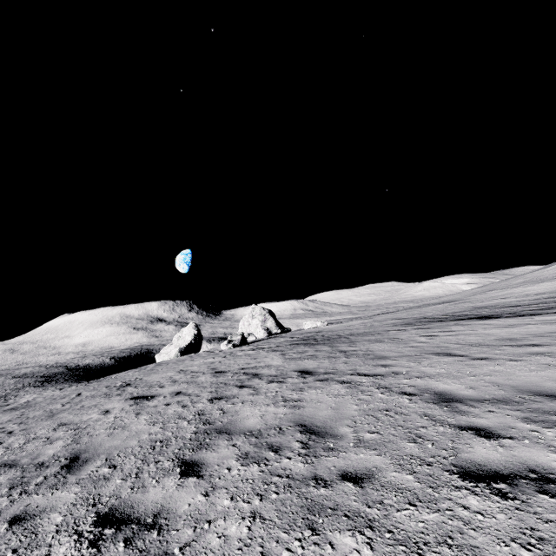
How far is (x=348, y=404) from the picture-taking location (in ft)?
17.9

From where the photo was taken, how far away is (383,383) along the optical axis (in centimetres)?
638

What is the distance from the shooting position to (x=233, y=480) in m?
3.55

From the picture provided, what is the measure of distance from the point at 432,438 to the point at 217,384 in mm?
6718

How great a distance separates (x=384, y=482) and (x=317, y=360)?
23.5 ft

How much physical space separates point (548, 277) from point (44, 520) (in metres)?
42.5

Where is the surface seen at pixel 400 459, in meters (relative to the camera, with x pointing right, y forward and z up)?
(1.53, 3.49, -2.27)

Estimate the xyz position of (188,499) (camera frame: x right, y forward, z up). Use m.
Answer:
(-1.06, 3.32, -2.64)

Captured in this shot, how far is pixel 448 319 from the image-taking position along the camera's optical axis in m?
16.4

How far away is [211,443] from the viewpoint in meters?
4.71

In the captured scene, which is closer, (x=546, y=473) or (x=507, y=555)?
(x=507, y=555)

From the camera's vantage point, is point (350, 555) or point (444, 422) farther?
point (444, 422)

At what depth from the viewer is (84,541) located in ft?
9.50

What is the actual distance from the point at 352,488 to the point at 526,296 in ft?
86.4

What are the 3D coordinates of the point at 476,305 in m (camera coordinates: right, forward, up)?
(15.85, 22.20, -2.19)

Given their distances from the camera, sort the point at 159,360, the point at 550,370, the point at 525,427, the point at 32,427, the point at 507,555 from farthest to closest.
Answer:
1. the point at 159,360
2. the point at 32,427
3. the point at 550,370
4. the point at 525,427
5. the point at 507,555

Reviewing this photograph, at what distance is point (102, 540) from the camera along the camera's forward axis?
287 cm

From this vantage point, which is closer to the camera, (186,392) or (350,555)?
(350,555)

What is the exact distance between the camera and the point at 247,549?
2518mm

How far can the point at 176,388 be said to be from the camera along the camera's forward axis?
9.55 metres

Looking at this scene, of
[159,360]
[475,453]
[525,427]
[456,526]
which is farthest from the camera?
[159,360]

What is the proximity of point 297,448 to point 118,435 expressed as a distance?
4.01 metres

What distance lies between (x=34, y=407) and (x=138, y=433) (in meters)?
9.65
